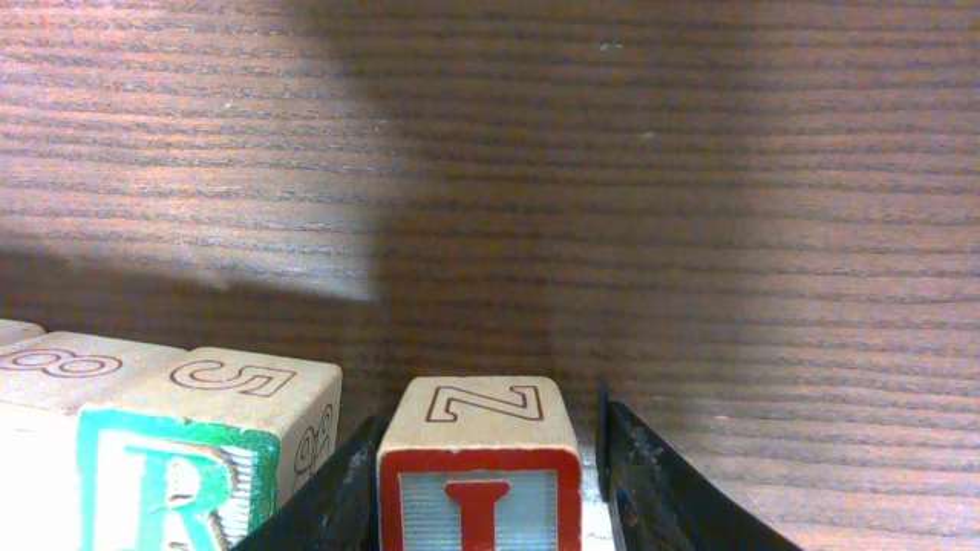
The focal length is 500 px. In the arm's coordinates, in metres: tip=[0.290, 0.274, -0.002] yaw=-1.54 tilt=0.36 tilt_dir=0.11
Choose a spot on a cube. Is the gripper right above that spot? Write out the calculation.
Cube: at (478, 453)
Spot straight below the gripper: (484, 455)
Offset right in the picture ≈ 0.000 m
Offset up in the picture ≈ 0.010 m
Picture right, in the arm's axes = (cos(yaw), sin(yaw)) = (cos(-1.54), sin(-1.54)) = (0.031, -1.000)
Picture up, in the arm's axes = (-sin(yaw), cos(yaw)) = (1.000, 0.031)
Move = offset right * picture right + offset up * picture up = 0.000 * (0.031, -1.000) + 0.010 * (1.000, 0.031) = (0.010, 0.000) m
Goal = tip + move = (0.290, 0.274) + (0.010, 0.000) = (0.300, 0.274) m
Distance to move = sqrt(0.010^2 + 0.000^2) = 0.010 m
Lined up (within 0.02 m)? 0.010 < 0.02, so yes
